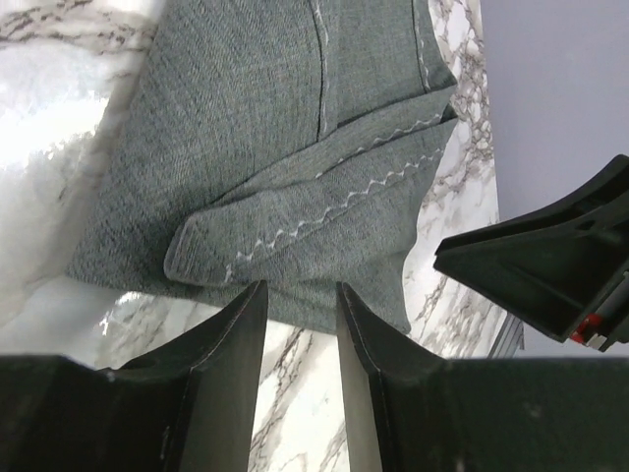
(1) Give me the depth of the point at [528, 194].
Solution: 0.523 metres.
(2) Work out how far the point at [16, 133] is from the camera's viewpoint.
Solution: 0.127 metres.
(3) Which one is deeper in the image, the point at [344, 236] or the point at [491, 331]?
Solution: The point at [491, 331].
